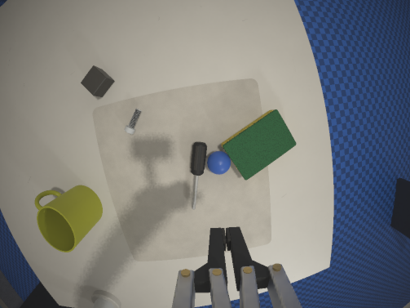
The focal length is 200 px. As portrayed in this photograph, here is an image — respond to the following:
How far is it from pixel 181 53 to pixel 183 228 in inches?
13.04

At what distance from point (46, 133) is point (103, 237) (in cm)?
26.2

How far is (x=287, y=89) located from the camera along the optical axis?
1.101 ft

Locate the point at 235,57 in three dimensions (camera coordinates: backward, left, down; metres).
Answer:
(-0.324, -0.054, -0.171)

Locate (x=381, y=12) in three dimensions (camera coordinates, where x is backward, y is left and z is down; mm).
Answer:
(-934, -1513, -1258)

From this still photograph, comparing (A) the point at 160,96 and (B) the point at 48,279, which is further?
(B) the point at 48,279

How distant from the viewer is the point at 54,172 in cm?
35.2

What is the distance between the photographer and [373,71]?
1037mm

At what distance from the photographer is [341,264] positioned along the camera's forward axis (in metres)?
1.325

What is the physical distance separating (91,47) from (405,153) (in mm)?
2211

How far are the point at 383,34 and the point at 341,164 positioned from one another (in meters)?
1.216

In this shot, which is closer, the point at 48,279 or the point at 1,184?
the point at 1,184

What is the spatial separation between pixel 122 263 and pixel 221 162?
338 mm

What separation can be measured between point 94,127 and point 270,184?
0.352 metres

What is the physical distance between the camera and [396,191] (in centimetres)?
120.2

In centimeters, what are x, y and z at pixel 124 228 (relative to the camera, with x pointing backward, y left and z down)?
(-37.6, 17.1, 15.6)

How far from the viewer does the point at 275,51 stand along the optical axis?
323 millimetres

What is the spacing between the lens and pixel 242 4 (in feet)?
0.999

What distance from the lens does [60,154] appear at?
34.6 cm

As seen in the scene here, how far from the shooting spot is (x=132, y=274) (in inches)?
15.74
